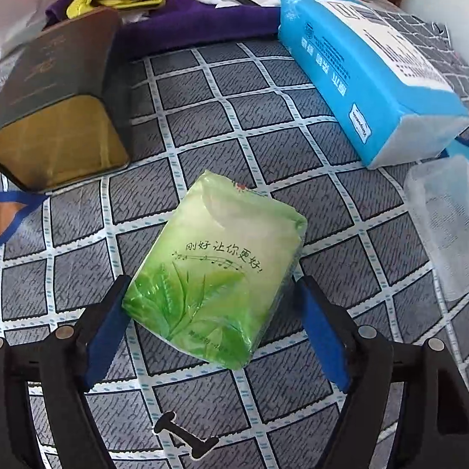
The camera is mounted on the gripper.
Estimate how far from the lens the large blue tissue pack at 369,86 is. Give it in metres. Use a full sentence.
The camera sees the large blue tissue pack at 369,86 at a depth of 0.113 m.
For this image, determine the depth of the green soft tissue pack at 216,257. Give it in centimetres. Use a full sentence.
Measured from the camera, the green soft tissue pack at 216,257 is 10.0 cm away.
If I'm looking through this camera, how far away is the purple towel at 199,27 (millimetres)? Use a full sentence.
In camera coordinates, the purple towel at 199,27 has a depth of 181 mm.
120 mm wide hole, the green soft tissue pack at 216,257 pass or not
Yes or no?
yes
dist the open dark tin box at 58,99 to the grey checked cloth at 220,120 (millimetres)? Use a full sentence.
Taking depth into account, the open dark tin box at 58,99 and the grey checked cloth at 220,120 are 100 mm apart.
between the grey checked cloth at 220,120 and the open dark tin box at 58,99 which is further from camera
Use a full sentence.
Between the grey checked cloth at 220,120 and the open dark tin box at 58,99, the one lying at greater depth is the grey checked cloth.
